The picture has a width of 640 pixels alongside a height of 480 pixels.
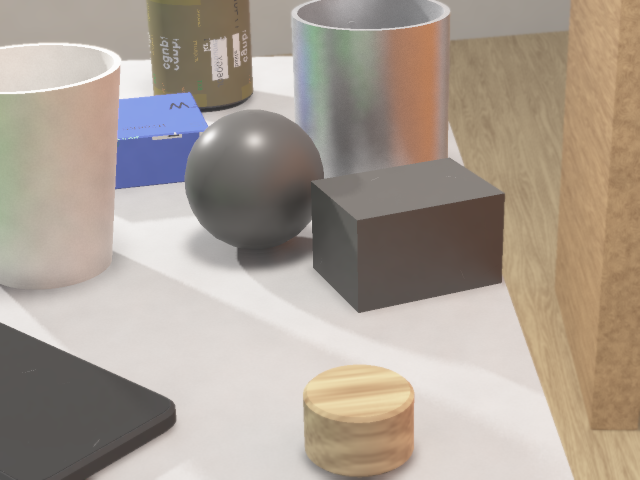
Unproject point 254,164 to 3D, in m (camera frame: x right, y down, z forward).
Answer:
(-0.030, -0.034, 0.568)

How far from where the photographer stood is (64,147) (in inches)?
21.33

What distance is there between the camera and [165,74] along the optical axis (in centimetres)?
80.5

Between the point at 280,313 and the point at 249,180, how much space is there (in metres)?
0.065

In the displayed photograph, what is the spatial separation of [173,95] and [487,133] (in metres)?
2.685

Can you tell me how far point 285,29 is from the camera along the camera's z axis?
4135 mm

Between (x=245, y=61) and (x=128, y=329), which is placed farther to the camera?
(x=245, y=61)

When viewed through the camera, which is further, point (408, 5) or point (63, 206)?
point (408, 5)

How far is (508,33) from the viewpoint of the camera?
431.8 cm

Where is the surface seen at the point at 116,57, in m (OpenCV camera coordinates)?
(-0.093, -0.083, 0.572)

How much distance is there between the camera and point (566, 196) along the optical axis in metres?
2.305

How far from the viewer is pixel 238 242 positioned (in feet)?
1.932

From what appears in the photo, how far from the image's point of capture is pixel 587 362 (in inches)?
80.45

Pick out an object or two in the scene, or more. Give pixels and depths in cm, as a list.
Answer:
- cylinder (358, 420): 42.0 cm
- mug (372, 81): 62.4 cm

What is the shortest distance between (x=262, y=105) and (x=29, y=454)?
1.399 ft

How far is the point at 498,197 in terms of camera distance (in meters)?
0.550

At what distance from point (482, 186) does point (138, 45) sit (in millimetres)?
3599

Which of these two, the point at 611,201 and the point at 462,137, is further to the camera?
the point at 462,137
